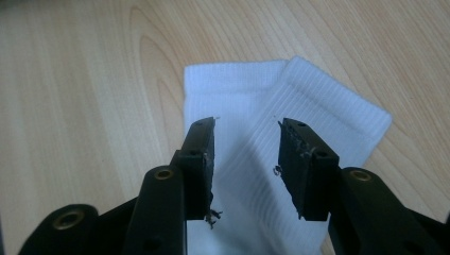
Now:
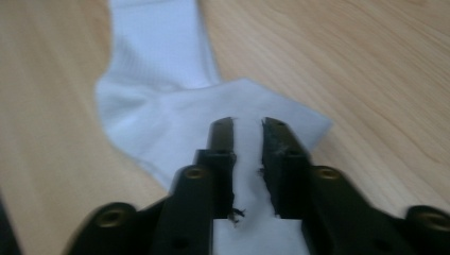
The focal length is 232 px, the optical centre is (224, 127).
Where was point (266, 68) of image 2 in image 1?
hidden
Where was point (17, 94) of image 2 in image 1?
[50, 159]
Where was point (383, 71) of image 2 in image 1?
out of view
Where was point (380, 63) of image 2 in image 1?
out of view
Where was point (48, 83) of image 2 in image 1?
[87, 155]
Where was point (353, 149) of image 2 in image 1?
out of view
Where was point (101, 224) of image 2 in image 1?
on the gripper
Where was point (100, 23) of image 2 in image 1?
[162, 86]
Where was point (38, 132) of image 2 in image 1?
hidden
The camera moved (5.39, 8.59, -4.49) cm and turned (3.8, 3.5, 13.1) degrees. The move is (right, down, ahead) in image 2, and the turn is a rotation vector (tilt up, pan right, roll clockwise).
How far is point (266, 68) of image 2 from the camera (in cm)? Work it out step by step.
Same point in image 1: hidden, so can't triangulate
Estimated depth ≈ 18.1 cm
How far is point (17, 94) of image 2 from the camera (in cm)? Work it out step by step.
Same point in image 1: (50, 159)
Lens distortion: small
With the camera's turn undone = (50, 159) rotated by (-3.8, -3.5, -13.1) degrees = (38, 220)
Disparity in y = 220 - 94 = 126 px
Pixels from centre = 220 - 127 = 93 px
Depth = (focal length × move down - pixels from centre × move ahead) / disparity = (232 × 8.59 - 93 × (-4.49)) / 126 = (1992.88 - (-417.57)) / 126 = 2410.45 / 126 = 19.1 cm
